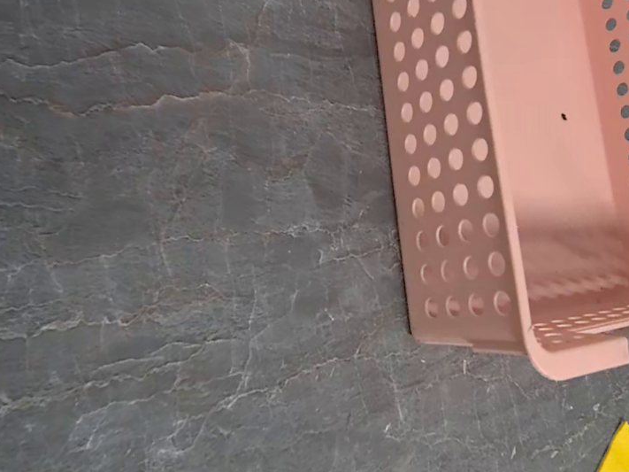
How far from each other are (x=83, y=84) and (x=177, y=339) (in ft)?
0.330

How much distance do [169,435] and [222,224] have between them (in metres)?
0.080

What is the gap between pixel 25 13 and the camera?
0.757ft

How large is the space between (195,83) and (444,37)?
0.112 m

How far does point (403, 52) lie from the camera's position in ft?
0.964

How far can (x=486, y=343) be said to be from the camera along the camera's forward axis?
0.245 m

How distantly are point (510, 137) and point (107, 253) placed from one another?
0.787 feet

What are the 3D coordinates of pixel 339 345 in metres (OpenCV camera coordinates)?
(0.013, 0.046, 0.278)

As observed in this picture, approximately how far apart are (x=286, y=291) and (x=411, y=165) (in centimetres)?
8.4

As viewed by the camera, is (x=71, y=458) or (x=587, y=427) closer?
(x=71, y=458)

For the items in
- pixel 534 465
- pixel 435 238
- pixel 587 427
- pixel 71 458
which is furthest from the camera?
pixel 587 427

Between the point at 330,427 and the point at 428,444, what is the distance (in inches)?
2.26

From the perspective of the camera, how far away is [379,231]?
0.977 feet

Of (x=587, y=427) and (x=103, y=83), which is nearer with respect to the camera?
(x=103, y=83)

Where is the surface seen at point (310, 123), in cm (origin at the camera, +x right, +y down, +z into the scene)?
(0.0, -5.2, 28.6)

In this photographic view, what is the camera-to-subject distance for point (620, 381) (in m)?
0.377

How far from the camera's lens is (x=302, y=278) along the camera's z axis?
273mm

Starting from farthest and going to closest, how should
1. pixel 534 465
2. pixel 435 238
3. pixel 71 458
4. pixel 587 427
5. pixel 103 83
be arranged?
pixel 587 427, pixel 534 465, pixel 435 238, pixel 103 83, pixel 71 458

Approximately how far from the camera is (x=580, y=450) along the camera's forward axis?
1.142 ft

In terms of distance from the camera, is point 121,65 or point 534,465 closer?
point 121,65

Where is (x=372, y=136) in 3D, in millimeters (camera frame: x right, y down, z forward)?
(32, -49, 303)

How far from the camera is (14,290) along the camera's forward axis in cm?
21.8

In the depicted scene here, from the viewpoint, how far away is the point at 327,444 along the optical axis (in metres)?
0.268
